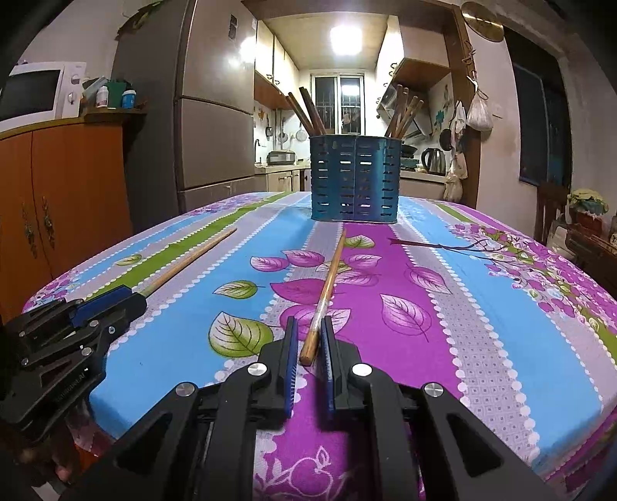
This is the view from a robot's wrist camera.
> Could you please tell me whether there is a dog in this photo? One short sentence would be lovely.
No, there is no dog in the photo.
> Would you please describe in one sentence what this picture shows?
A gripper reaches over a thin wooden stick on a table with a colourful leaf-and-flower tablecloth, with a slotted basket of sticks and a kitchen behind it.
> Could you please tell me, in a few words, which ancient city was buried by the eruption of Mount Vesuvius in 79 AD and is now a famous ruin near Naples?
Pompeii
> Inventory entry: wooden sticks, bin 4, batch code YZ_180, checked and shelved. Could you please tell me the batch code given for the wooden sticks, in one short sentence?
The batch code for the wooden sticks is YZ_180.
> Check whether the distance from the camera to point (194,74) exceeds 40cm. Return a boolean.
true
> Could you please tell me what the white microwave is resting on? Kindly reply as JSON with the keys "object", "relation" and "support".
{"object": "white microwave", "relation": "on", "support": "brown wooden cabinet"}
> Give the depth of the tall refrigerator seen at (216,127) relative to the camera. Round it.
Around 80cm.
